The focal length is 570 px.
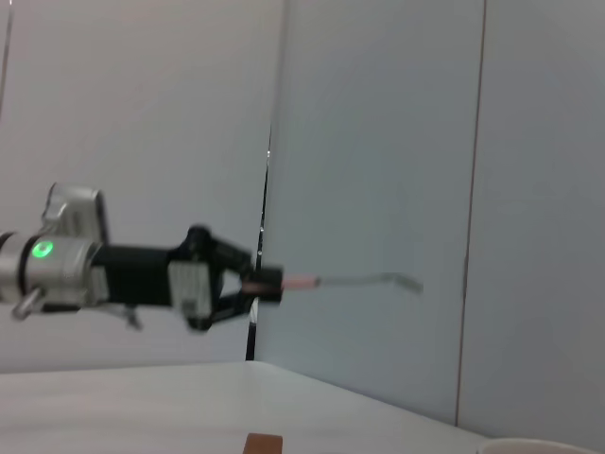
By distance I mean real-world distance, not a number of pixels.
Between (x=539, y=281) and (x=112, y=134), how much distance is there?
1.896 feet

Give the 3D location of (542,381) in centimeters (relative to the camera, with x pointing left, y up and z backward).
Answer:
(-24.3, -16.0, -60.4)

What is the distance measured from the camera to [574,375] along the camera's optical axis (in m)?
0.58

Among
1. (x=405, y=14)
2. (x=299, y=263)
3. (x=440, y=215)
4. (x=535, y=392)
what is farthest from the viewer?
(x=299, y=263)

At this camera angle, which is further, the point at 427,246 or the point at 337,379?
the point at 337,379

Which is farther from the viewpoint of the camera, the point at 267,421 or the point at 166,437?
the point at 267,421

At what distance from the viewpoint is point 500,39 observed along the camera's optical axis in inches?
26.69

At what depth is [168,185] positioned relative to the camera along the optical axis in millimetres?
852

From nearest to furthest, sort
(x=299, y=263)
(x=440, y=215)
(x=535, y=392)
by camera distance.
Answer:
(x=535, y=392), (x=440, y=215), (x=299, y=263)

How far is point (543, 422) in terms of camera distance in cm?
59.9

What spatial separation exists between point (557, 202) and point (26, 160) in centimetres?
63.0

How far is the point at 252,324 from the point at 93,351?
0.27 metres

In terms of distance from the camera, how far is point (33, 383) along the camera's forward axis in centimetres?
67.1

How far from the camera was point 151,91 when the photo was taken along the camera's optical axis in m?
0.83

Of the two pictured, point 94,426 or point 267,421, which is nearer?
point 94,426

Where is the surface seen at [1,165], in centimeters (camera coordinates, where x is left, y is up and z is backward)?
(37.7, 7.7, -70.8)

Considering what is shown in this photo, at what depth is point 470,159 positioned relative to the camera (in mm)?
693

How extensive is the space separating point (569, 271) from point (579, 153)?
4.81 inches

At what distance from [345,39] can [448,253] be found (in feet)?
1.25

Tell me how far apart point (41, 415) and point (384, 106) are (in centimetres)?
56.5

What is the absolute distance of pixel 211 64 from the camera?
35.31 inches

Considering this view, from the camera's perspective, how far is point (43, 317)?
745mm

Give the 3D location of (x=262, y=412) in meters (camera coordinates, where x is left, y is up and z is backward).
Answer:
(0.052, -0.206, -0.643)
